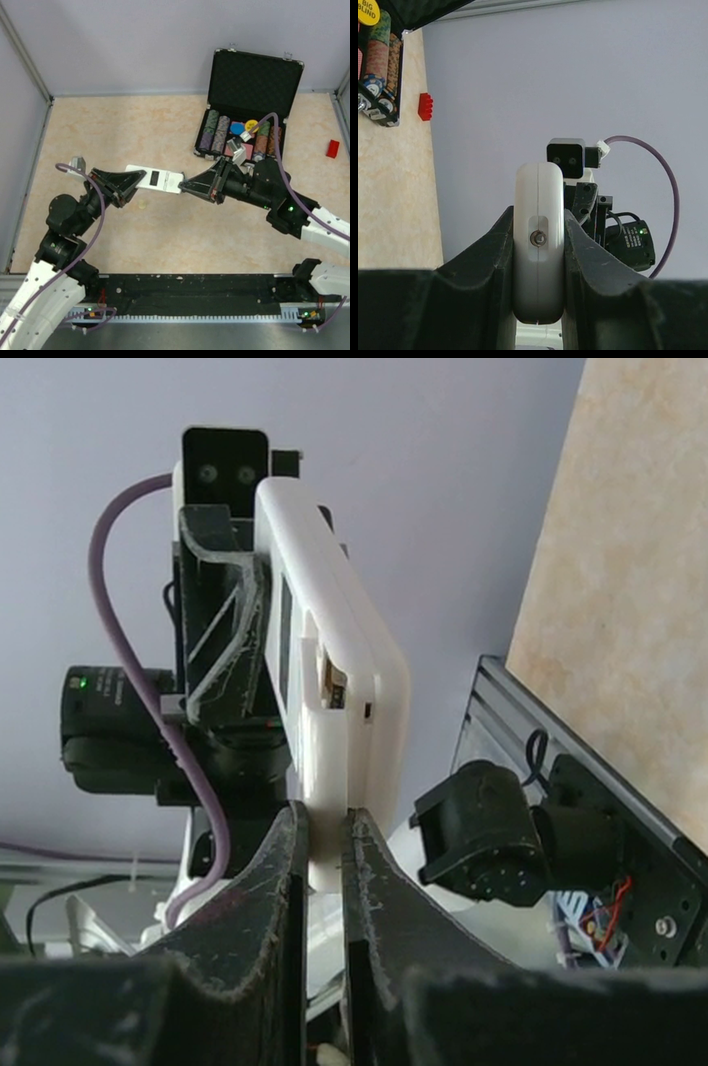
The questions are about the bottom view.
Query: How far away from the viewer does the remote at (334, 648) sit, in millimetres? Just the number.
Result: 145
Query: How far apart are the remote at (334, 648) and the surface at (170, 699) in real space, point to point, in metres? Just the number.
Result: 0.209
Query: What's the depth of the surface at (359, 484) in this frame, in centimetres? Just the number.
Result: 68.6
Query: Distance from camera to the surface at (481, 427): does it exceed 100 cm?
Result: No.
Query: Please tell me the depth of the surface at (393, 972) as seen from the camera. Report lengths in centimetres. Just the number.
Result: 6.7
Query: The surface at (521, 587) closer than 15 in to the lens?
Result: No.
